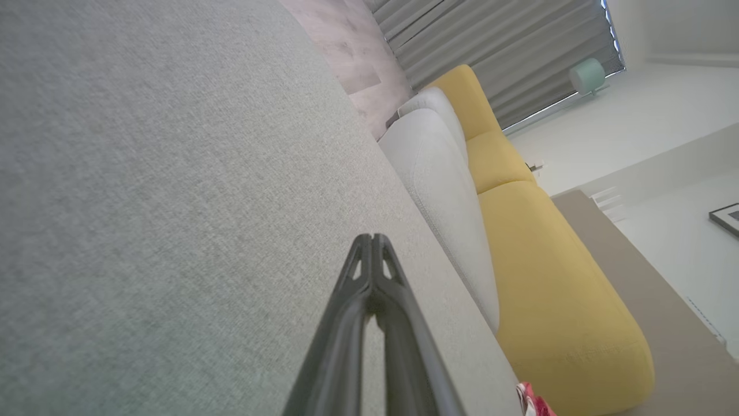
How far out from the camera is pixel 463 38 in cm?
306.5

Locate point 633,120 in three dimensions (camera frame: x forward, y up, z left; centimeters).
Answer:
(198.1, 73.0, -194.0)

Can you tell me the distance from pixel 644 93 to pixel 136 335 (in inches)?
131.53

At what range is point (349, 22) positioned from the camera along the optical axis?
6.842 ft

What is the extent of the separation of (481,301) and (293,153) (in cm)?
69.1

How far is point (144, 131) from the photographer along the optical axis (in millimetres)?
132

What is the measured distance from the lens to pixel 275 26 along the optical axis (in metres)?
0.296

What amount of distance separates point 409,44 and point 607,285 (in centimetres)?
324.4

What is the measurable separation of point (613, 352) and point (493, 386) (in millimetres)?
545

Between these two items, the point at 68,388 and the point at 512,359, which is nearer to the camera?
the point at 68,388

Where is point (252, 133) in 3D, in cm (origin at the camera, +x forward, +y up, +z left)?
(18.9, 5.9, 7.9)

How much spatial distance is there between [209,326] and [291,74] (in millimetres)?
237

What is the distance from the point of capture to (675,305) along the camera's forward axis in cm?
90.7

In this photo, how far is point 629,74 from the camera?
2.707 metres

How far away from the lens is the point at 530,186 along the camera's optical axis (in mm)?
1503

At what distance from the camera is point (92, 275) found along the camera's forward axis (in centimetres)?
9.9

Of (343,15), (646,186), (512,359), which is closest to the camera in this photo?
(512,359)

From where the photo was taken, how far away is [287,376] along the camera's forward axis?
0.144m

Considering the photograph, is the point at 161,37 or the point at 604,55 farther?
the point at 604,55

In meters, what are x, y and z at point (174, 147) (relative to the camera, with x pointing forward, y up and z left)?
(0.141, 0.037, 0.099)

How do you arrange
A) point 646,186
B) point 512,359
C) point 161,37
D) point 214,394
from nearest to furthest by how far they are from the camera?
point 214,394 < point 161,37 < point 512,359 < point 646,186

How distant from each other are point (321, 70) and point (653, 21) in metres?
3.917
